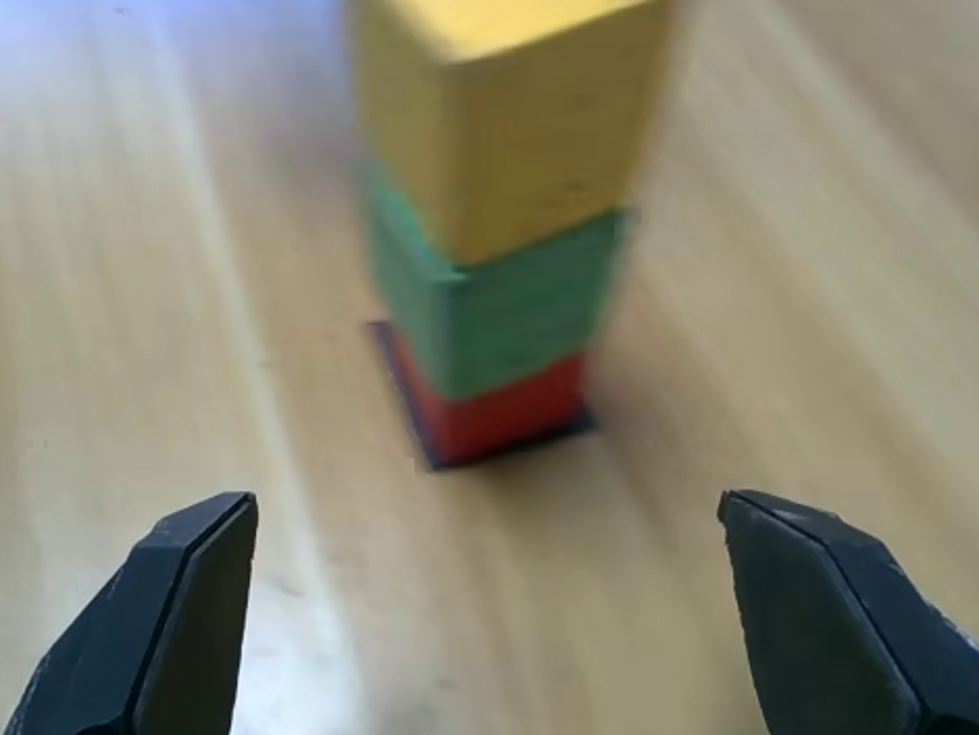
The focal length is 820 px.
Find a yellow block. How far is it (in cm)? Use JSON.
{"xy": [505, 100], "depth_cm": 12.5}
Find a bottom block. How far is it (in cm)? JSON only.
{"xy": [536, 409], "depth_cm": 20.5}
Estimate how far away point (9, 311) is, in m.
0.238
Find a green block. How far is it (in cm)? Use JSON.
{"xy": [486, 325], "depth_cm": 17.0}
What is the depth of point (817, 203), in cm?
25.0
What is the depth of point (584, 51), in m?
0.123
